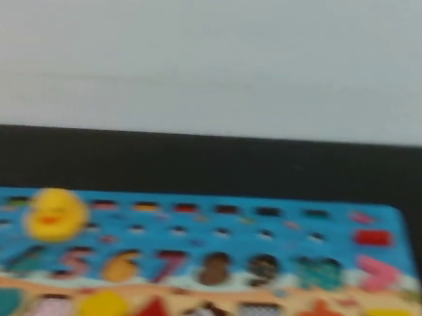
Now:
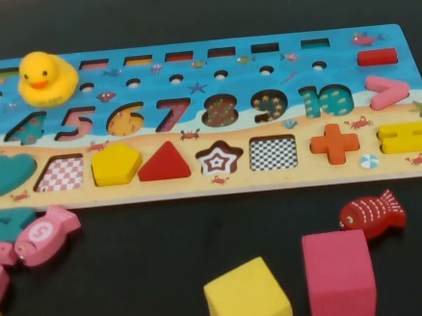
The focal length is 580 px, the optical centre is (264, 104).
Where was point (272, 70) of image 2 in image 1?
[270, 235]
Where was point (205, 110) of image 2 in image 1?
[200, 266]
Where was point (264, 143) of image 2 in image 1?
[252, 309]
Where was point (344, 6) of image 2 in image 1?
[347, 181]
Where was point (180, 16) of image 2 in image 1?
[192, 169]
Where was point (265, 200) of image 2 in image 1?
out of view
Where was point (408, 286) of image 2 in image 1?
out of view
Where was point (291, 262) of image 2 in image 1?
out of view
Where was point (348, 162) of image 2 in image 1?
out of view
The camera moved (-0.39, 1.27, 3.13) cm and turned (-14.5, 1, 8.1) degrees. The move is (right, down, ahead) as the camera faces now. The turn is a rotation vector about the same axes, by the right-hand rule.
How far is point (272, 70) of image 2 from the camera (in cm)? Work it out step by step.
Same point in image 1: (270, 235)
Lens distortion: small
Corrected for the turn = (270, 235) rotated by (14.5, -1, -8.1) degrees = (268, 85)
Disparity in y = 85 − 70 = 15 px
Pixels from centre = 85 − 104 = -19 px
Depth = (focal length × move down − pixels from centre × move ahead) / disparity = (580 × 1.27 − (-19) × 3.13) / 15 = (736.6 − (-59.47)) / 15 = 796.07 / 15 = 53.1 cm
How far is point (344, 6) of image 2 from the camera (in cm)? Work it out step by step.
Same point in image 1: (347, 181)
Lens distortion: small
Corrected for the turn = (347, 181) rotated by (14.5, -1, -8.1) degrees = (336, 22)
Disparity in y = 22 − 6 = 16 px
Pixels from centre = 22 − 104 = -82 px
Depth = (focal length × move down − pixels from centre × move ahead) / disparity = (580 × 1.27 − (-82) × 3.13) / 16 = (736.6 − (-256.66)) / 16 = 993.26 / 16 = 62.1 cm
